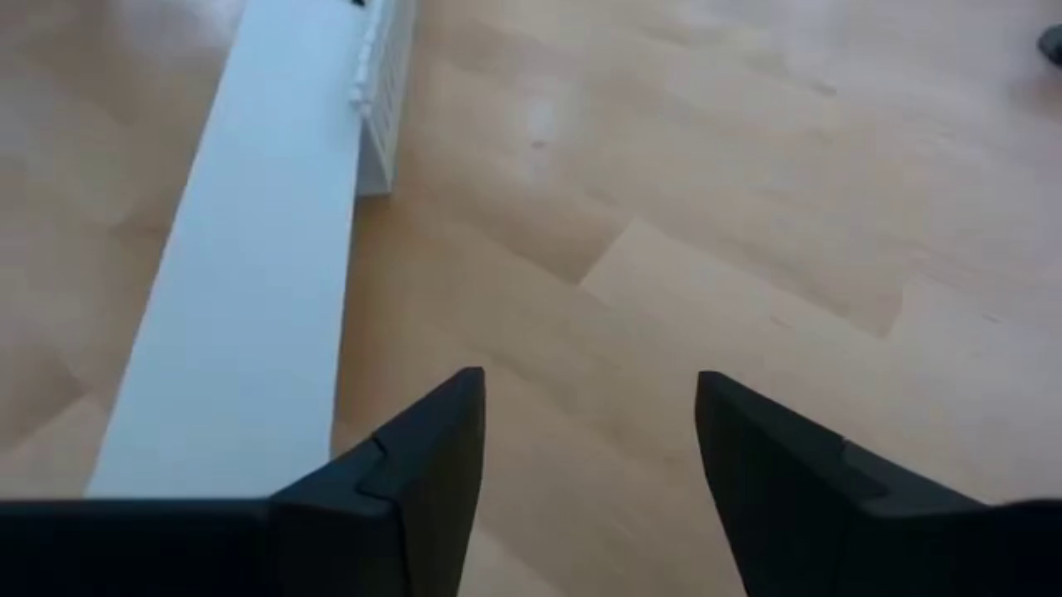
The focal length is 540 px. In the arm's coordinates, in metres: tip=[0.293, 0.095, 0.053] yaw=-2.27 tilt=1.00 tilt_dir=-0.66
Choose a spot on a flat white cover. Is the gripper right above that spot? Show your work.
Flat white cover: at (249, 284)
Where the gripper would land: (580, 492)
Error right in the picture ≈ -0.096 m
Error up in the picture ≈ 0.047 m
Picture right, in the arm's axes = (cos(yaw), sin(yaw)) = (cos(-2.27), sin(-2.27)) = (-0.644, -0.765)
Picture up, in the arm's axes = (-sin(yaw), cos(yaw)) = (0.765, -0.644)
Move = error right × picture right + error up × picture up = -0.096 × (-0.644, -0.765) + 0.047 × (0.765, -0.644) = (0.098, 0.043) m
Target = tip + move = (0.293, 0.095) + (0.098, 0.043) = (0.391, 0.138) m
Distance to move = √(0.098² + 0.043²) = 0.107 m
Lined up (within 0.02 m)? 0.107 ≥ 0.02, so no
